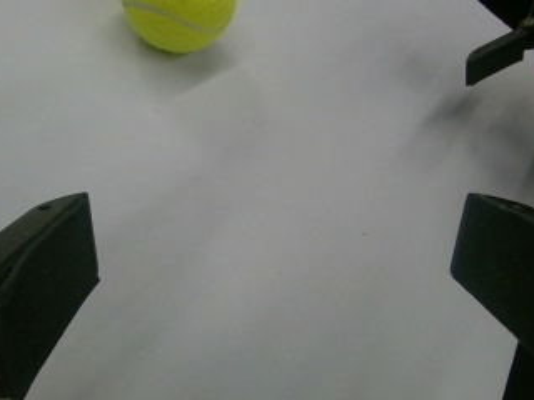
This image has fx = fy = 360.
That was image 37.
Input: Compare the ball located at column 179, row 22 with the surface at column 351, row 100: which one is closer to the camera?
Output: ball located at column 179, row 22
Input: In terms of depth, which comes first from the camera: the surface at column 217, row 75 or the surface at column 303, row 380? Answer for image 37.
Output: surface at column 303, row 380
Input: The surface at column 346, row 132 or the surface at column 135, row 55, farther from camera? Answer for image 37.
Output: surface at column 346, row 132
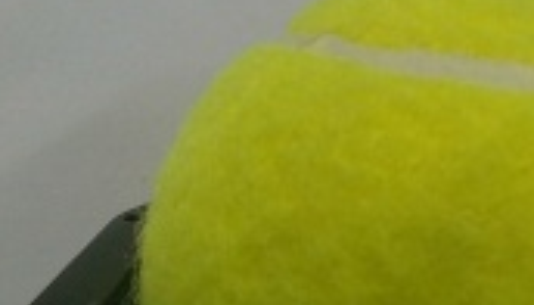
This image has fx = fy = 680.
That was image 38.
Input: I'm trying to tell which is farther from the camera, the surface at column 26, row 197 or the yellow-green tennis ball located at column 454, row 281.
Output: surface at column 26, row 197
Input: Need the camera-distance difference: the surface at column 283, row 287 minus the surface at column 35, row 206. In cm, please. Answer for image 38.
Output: -7
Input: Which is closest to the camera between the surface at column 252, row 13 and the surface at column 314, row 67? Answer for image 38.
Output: surface at column 314, row 67
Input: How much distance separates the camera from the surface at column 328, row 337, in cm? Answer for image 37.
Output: 18
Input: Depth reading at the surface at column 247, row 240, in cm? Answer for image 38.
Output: 5
